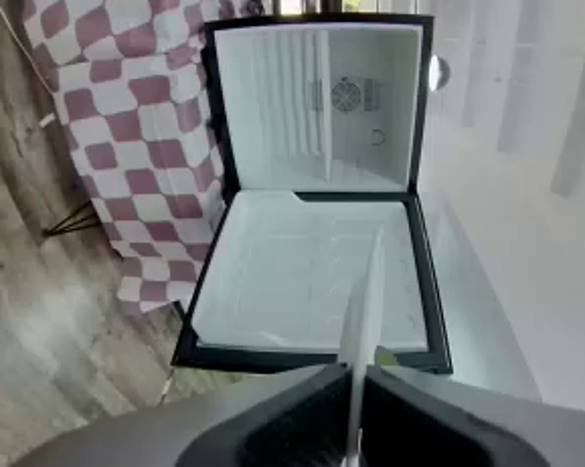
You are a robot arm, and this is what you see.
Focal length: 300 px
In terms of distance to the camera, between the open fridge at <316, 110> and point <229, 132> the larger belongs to the open fridge at <316, 110>.
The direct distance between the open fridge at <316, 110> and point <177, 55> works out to 40.9 cm.
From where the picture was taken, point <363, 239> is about 60.4 cm away.
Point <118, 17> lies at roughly 47.3 cm from the camera.
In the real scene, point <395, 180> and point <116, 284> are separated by 129.2 cm, point to point.
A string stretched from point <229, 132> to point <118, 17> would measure 32.6 cm.
